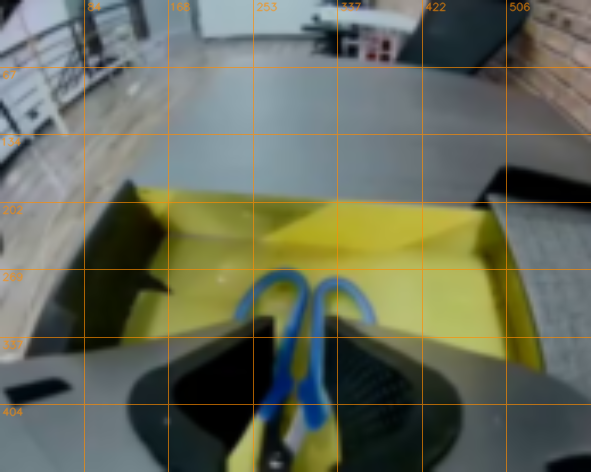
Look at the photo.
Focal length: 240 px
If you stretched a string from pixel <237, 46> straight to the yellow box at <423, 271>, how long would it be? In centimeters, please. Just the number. 415.9
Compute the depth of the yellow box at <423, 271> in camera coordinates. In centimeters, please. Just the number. 14.2
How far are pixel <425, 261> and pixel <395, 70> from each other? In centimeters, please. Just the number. 41.1
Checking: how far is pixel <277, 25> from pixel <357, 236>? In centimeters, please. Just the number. 429.4
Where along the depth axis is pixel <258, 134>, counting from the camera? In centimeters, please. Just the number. 23.6
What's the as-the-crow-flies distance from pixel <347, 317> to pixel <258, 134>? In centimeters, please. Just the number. 19.9
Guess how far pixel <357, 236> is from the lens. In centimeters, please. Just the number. 14.1
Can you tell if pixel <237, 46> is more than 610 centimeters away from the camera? no
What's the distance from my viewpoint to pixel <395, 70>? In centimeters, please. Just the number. 36.5
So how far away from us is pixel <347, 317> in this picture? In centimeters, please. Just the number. 13.0
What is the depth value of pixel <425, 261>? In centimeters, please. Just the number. 14.5
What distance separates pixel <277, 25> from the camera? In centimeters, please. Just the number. 287.7
